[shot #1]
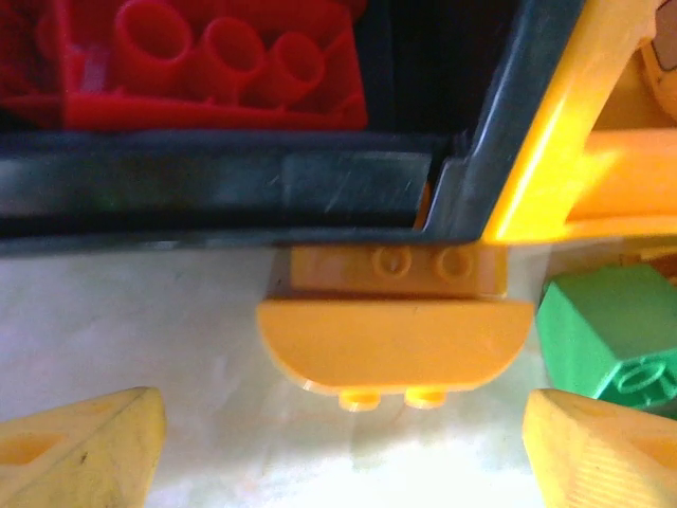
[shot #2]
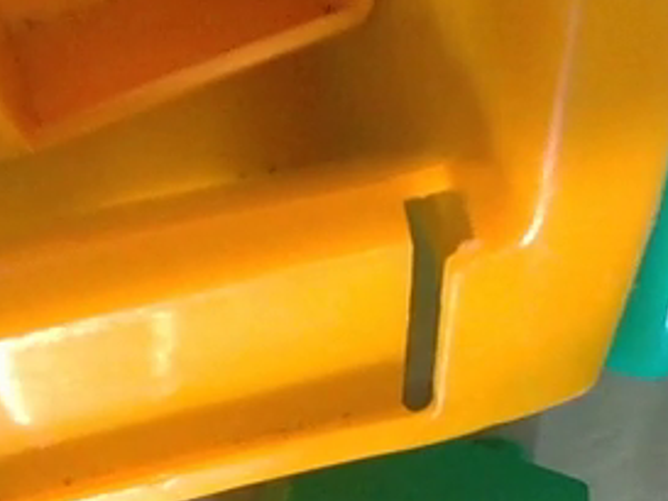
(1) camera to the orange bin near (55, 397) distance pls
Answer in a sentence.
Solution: The depth is 6.5 centimetres.
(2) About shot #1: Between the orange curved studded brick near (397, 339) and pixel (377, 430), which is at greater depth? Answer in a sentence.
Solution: Pixel (377, 430) is further away.
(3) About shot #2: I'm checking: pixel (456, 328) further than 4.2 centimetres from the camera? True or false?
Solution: True
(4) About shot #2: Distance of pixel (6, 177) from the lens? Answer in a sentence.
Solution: I'd estimate 9.7 centimetres.
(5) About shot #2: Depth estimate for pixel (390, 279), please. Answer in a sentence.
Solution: That's 6.4 centimetres.
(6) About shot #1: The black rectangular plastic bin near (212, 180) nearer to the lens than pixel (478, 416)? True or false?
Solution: True
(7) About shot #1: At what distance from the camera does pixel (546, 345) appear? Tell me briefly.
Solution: Approximately 12.8 centimetres.
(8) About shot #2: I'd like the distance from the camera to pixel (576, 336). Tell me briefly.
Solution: Roughly 6.9 centimetres from the viewpoint.
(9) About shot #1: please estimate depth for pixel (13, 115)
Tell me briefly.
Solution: Depth: 9.0 centimetres.
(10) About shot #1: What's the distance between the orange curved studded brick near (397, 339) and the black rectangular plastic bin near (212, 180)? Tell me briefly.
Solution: Straight line: 5.2 centimetres.
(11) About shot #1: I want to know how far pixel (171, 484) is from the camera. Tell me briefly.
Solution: Estimated at 11.4 centimetres.
